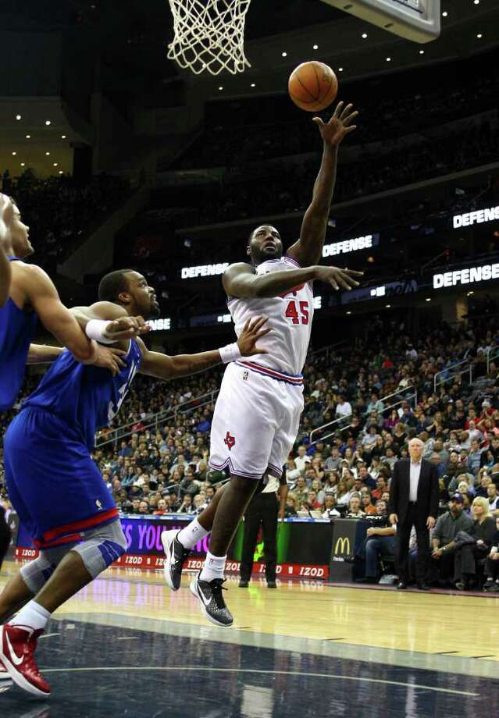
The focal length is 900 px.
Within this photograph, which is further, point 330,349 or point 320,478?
point 330,349

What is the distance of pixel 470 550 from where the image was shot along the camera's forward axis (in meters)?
11.8

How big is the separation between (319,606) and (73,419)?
533 cm

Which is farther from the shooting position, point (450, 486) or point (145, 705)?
point (450, 486)

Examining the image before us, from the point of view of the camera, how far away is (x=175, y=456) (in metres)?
22.3

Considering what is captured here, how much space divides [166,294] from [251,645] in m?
29.7

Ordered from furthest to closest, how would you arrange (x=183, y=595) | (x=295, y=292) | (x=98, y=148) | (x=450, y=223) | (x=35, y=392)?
(x=98, y=148)
(x=450, y=223)
(x=183, y=595)
(x=295, y=292)
(x=35, y=392)

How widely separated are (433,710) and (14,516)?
1572cm

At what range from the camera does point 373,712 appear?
3.41 metres

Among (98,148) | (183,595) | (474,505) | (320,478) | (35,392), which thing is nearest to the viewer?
(35,392)

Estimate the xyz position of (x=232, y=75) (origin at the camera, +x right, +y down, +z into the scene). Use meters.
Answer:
(-0.68, -11.32, 35.78)

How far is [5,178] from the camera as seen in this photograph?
1531 inches

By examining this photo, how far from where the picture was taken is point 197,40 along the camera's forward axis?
11.4 metres

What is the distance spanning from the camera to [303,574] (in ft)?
45.8

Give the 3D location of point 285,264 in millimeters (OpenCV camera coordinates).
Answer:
(227, -595, 5672)

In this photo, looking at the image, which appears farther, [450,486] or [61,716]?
[450,486]

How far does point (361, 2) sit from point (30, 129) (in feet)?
105

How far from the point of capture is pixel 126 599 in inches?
353

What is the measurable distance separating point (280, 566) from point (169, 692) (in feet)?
35.7

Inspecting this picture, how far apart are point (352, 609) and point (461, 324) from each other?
19715 mm

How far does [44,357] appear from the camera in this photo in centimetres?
453

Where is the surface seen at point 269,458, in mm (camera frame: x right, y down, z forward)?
(120, 613, 5527)

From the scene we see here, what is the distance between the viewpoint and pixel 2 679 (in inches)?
161
